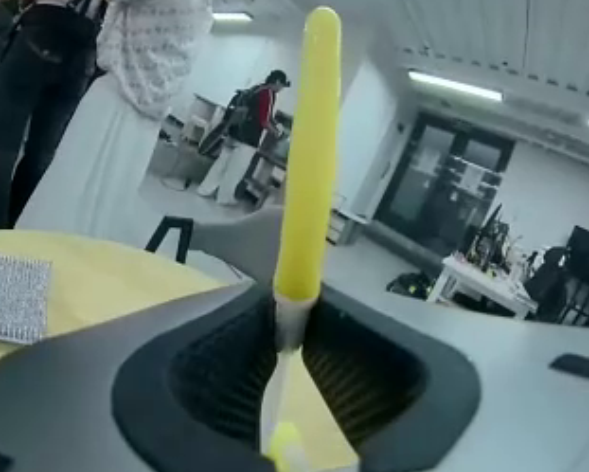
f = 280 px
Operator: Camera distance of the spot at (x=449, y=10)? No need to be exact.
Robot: 82 in.
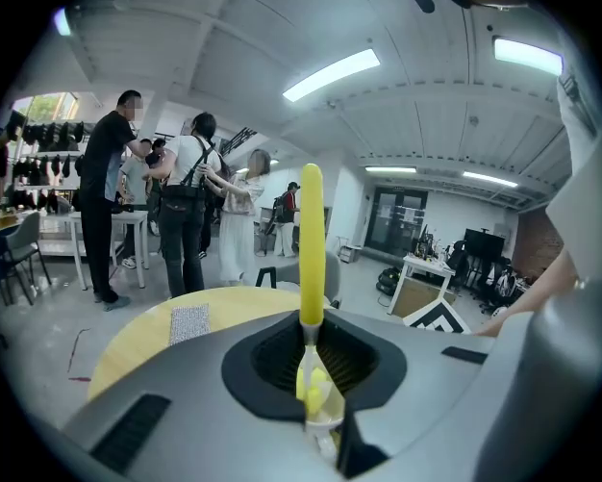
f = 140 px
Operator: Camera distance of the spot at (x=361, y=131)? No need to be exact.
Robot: 93 in.
